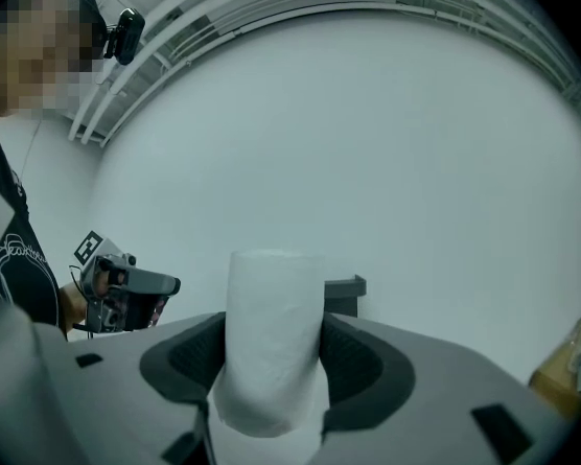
Query: Would you say pixel (254,164) is behind pixel (403,181), depth-wise, from the camera's view?
Result: yes
Query: Distance of pixel (295,166) from the lens? Measure in centimetres.
Result: about 36 cm
Query: Estimate how far from the lens pixel (179,132) is. Measure in centimetres.
Result: about 53 cm
Query: What's the difference between how far pixel (333,95) is and how far pixel (365,300) is from the camera? Measure in centimetres.
Result: about 10 cm
Query: What's the spatial distance between pixel (311,182) and pixel (365,300)? Measure in centimetres.
Result: about 27 cm
Query: Give an estimate of the distance between pixel (333,95) and pixel (254,164). Measure in centimetres.
Result: about 32 cm
Query: From this vantage point, how far off is pixel (311,182)? Measure in centimetres.
Result: about 35 cm
